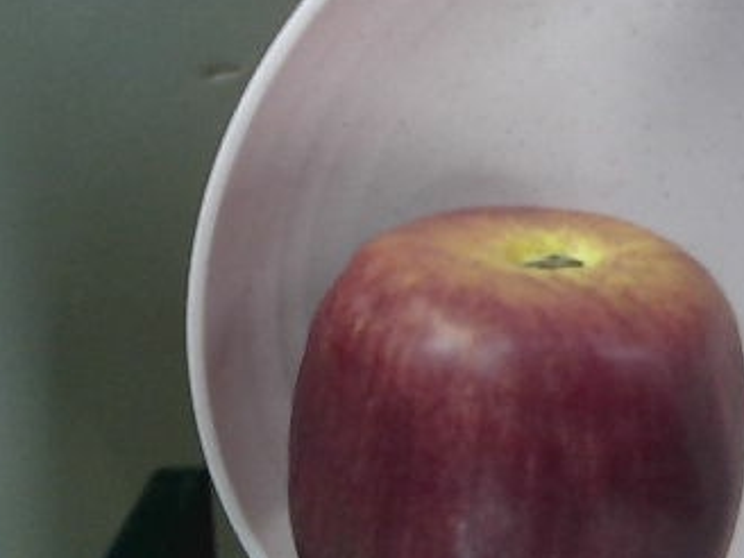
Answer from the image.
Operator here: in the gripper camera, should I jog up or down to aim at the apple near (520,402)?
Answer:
up
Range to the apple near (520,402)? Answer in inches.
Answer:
5.6
